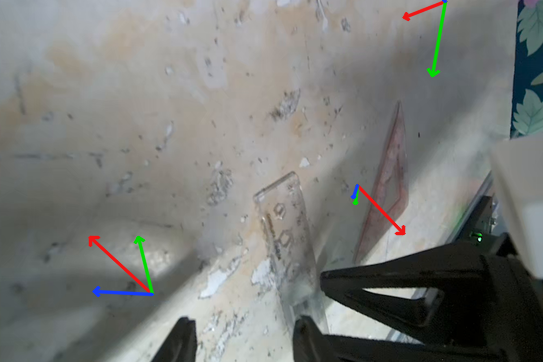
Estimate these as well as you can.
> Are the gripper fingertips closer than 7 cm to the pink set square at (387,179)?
No
